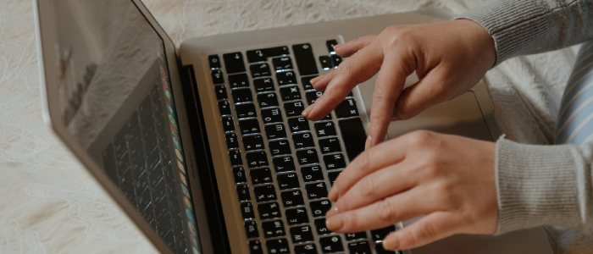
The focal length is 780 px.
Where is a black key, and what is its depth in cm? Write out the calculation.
Position in the image: (352, 136)
Edges: (351, 118), (353, 159)
Size in pixels = sqrt((353 - 351)**2 + (159 - 118)**2) = 41 px
Real size ~ 4.4 cm
Distance = focal length * real size / size in pixels = 780 * 4.4 / 41 = 83.7 cm
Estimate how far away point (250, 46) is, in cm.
91.2
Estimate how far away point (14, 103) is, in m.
0.916
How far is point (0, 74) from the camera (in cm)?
94.4
